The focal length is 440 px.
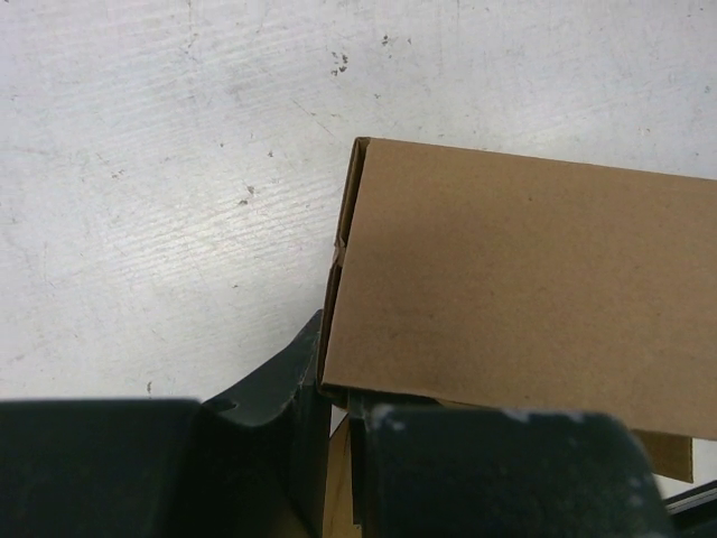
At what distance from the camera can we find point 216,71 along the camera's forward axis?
0.686 ft

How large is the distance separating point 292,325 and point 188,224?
6.9cm

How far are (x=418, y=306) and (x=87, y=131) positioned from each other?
192mm

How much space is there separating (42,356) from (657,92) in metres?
0.338

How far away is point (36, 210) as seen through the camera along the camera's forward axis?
201 millimetres

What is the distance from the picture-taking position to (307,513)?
7.5 centimetres

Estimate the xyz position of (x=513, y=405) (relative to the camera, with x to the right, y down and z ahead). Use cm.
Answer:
(3.0, 2.5, 8.4)

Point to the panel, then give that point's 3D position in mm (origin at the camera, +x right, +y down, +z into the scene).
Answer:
(515,281), at (34, 2, 93)

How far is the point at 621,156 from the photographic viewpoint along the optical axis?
0.762ft

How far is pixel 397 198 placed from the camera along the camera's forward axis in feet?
0.332

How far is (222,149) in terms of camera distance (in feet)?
0.688

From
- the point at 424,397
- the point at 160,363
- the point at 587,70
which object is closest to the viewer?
the point at 424,397

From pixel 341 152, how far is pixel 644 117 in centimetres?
16.5

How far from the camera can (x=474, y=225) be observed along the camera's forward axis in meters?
0.098

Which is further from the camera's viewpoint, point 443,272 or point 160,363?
point 160,363

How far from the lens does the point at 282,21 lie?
0.212m

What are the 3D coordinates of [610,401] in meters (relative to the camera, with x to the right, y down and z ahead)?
(0.049, 0.025, 0.084)

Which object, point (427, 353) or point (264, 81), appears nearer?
point (427, 353)
